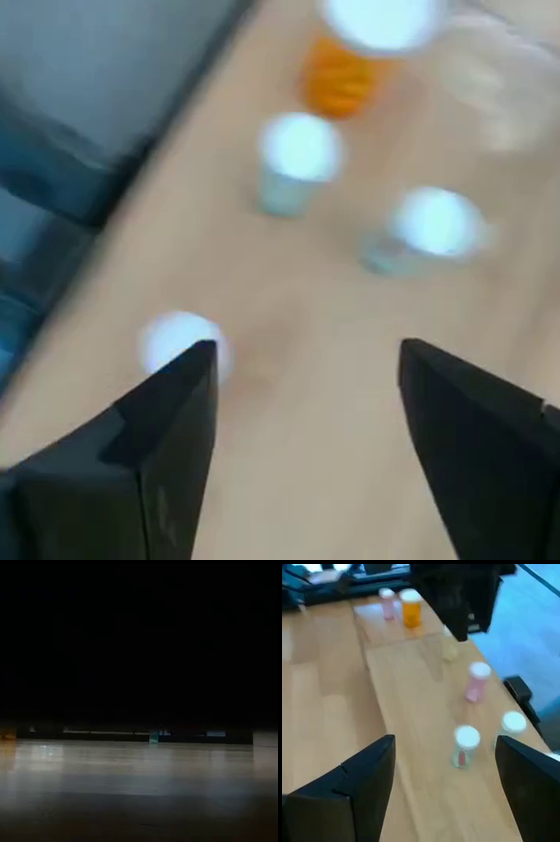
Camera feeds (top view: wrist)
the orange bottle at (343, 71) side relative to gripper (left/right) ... right
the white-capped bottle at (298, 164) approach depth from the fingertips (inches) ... 3.7
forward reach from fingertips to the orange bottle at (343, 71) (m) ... 0.141
